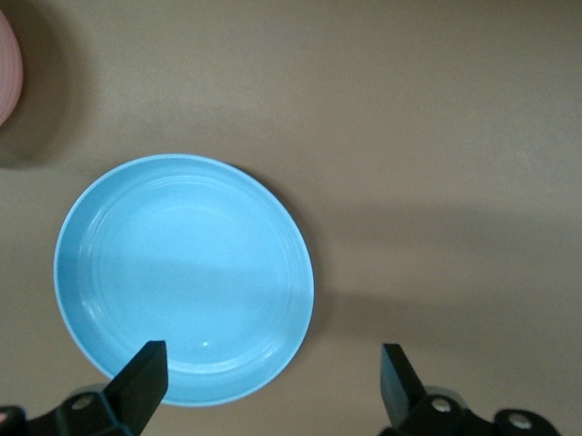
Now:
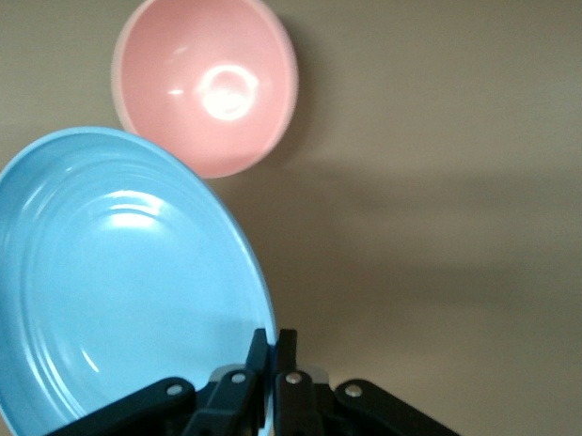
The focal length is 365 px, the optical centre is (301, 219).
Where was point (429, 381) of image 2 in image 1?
[185, 407]
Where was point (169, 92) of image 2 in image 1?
out of view
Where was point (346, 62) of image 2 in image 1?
[103, 54]
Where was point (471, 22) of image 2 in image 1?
[230, 30]
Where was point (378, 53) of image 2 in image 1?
[136, 48]
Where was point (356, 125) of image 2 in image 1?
[112, 123]
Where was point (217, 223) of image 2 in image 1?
moved
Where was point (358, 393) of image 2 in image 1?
on the gripper
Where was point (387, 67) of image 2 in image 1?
[145, 65]
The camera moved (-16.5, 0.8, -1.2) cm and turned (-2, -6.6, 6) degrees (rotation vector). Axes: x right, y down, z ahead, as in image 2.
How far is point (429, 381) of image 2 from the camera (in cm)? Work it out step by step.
Same point in image 1: (185, 407)
Lens distortion: small
With the camera's turn undone = (185, 407) rotated by (2, 6.6, -6) degrees = (250, 395)
Shift in x = 250 - 429 = -179 px
Pixels from centre = 250 - 301 = -51 px
Depth = (focal length * move right - pixels from centre * move ahead) / shift = (365 * (-16.5) - (-51) * (-1.2)) / (-179) = (-6022.5 - 61.2) / (-179) = -6083.7 / (-179) = 34.0 cm
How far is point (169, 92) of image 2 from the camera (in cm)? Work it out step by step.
Same point in image 1: out of view, so can't triangulate
Depth by eye ~ 29.5 cm
